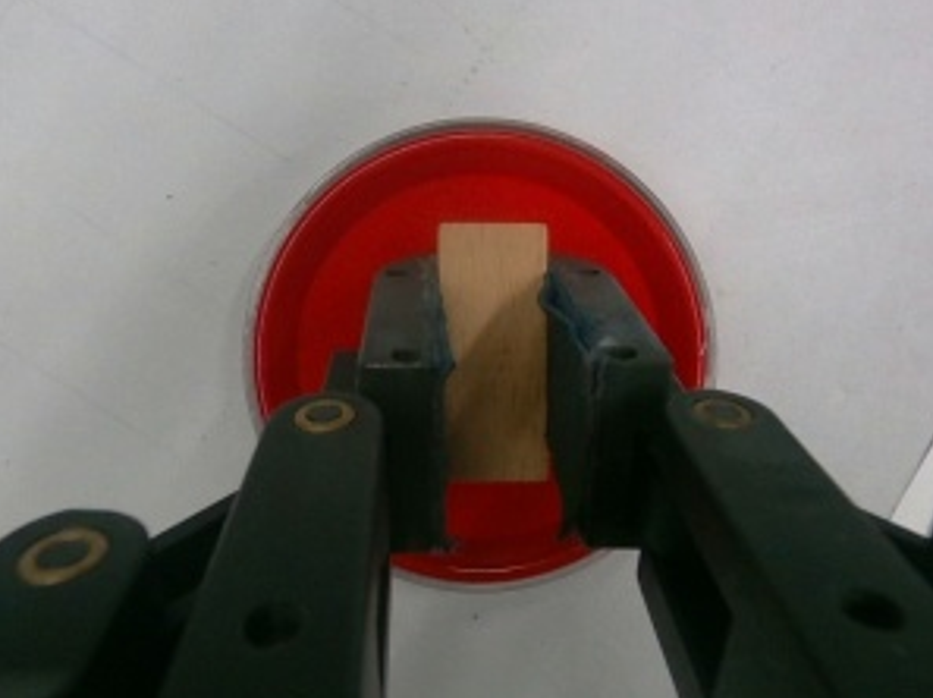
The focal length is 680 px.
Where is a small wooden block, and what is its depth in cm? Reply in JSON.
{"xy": [491, 256], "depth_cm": 10.1}
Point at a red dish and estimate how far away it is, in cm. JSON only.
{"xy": [501, 171], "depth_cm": 11.6}
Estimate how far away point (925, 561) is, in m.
0.067
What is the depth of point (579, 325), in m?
0.090
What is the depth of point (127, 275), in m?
0.132
